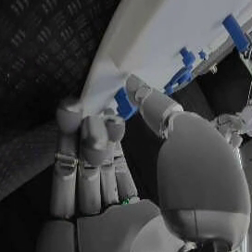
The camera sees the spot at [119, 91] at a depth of 12.9 cm.
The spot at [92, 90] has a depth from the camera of 9.9 cm.
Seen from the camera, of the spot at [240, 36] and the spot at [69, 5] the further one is the spot at [240, 36].
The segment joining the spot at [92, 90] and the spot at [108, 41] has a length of 3.9 cm.
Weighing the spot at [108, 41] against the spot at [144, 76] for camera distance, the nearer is the spot at [108, 41].
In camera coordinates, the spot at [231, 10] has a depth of 8.0 cm.
